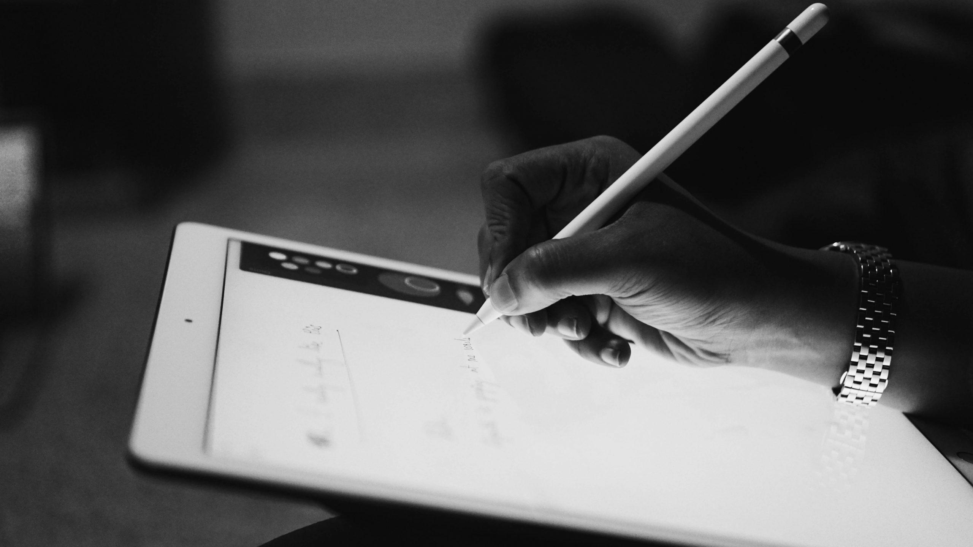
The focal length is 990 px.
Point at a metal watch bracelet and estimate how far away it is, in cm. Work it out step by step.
Pixel: (870, 325)
Endpoints: (866, 405), (874, 245)
Apparent size = sqrt((874 - 866)^2 + (405 - 245)^2) = 160 px
Actual size ≈ 5.8 cm
Distance from the camera = focal length * actual size / apparent size = 990 * 5.8 / 160 = 35.9 cm
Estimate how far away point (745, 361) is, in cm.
37.5
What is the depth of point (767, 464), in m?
0.311
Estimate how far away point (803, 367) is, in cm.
36.5
